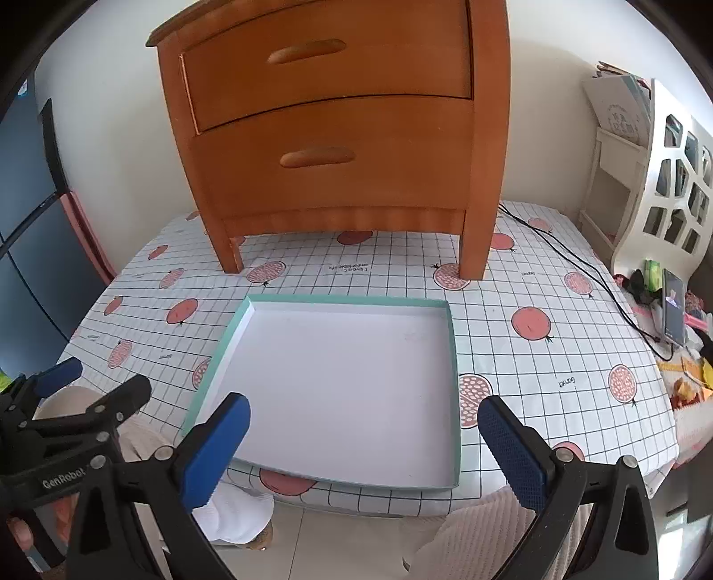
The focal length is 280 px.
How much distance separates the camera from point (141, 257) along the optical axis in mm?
655

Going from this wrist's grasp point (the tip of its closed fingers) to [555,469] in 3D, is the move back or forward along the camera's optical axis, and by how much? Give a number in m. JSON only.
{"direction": "back", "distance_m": 0.071}

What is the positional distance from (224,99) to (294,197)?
0.622ft

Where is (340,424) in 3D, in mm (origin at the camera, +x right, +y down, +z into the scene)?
(-16, 124, 265)

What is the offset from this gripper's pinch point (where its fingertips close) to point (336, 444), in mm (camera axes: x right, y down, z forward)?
(-21, 103, 119)

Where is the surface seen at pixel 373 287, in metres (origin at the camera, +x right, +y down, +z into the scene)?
(0.027, -0.025, 0.427)

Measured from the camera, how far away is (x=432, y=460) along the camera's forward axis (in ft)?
0.772

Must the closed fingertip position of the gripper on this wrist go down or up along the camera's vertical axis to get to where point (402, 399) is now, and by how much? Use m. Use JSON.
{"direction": "down", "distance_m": 0.069}

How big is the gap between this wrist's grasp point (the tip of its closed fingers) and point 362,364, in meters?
0.197

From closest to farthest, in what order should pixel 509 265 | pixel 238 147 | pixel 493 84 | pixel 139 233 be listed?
pixel 493 84
pixel 238 147
pixel 509 265
pixel 139 233

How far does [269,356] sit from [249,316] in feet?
0.271

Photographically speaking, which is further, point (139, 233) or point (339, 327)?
point (139, 233)

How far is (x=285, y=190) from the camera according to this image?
0.364m

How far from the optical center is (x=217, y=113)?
0.290 metres

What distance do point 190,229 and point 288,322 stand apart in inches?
23.42

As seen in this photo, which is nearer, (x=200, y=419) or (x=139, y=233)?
(x=200, y=419)

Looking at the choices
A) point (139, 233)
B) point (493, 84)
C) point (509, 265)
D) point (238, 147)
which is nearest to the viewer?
point (493, 84)

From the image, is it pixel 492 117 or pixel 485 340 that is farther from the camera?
pixel 485 340

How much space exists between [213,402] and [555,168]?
94.2 cm

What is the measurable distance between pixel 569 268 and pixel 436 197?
0.354 m

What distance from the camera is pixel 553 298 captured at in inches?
15.20

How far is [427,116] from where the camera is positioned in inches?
10.41

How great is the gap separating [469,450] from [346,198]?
0.346 meters

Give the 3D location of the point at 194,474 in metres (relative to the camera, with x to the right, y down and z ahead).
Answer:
(-0.051, 0.054, 0.063)

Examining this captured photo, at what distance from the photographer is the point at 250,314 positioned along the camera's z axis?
1.264 ft

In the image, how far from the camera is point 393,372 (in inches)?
12.33

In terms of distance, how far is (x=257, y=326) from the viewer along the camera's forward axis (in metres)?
0.368
